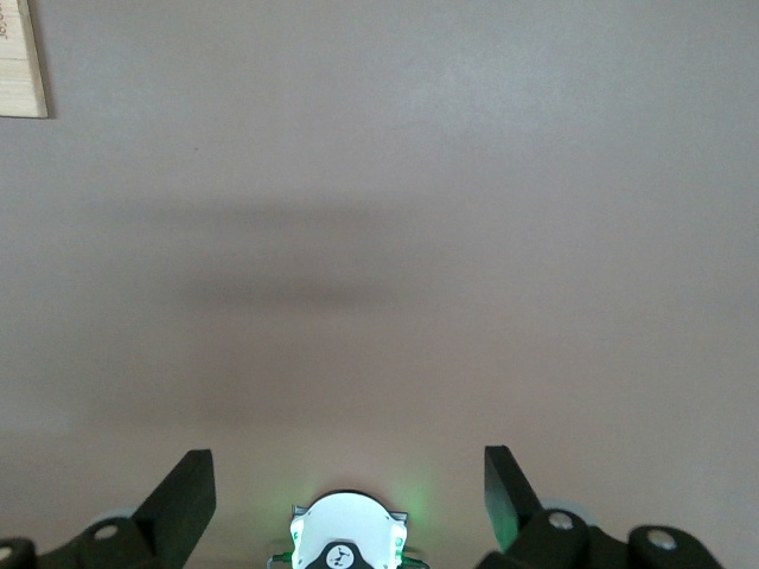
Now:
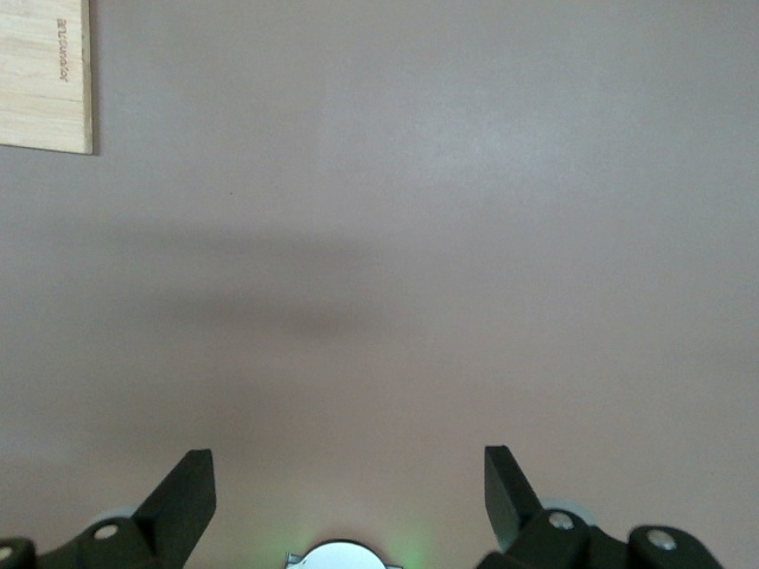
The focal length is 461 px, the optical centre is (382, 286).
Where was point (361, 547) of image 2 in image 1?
[365, 496]
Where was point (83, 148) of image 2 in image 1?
[37, 112]
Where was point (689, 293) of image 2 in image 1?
[688, 220]
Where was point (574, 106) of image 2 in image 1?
[555, 21]
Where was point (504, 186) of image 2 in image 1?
[484, 118]
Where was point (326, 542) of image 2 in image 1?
[331, 493]
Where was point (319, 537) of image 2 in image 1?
[324, 488]
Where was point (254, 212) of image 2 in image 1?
[223, 167]
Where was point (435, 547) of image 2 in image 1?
[438, 492]
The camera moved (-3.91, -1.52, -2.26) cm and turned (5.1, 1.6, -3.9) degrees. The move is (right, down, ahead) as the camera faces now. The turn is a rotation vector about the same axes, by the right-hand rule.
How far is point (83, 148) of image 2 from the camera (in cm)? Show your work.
Match in image 1: (37, 112)
Lens distortion: small
With the camera's turn undone = (37, 112) rotated by (-5.1, -1.6, 3.9) degrees = (39, 131)
Shift in x = 39 - 83 = -44 px
Pixels from centre = 39 - 382 = -343 px
Depth = (focal length · move right - pixels from centre · move ahead) / shift = (461 · (-3.91) - (-343) · (-2.26)) / (-44) = (-1802.51 - 775.18) / (-44) = -2577.69 / (-44) = 58.6 cm
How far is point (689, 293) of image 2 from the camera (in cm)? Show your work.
Match in image 1: (688, 220)
Lens distortion: small
With the camera's turn undone = (688, 220) rotated by (-5.1, -1.6, 3.9) degrees = (670, 282)
Shift in x = 670 - 689 = -19 px
Pixels from centre = 670 - 382 = 288 px
Depth = (focal length · move right - pixels from centre · move ahead) / shift = (461 · (-3.91) - 288 · (-2.26)) / (-19) = (-1802.51 - (-650.88)) / (-19) = -1151.63 / (-19) = 60.6 cm
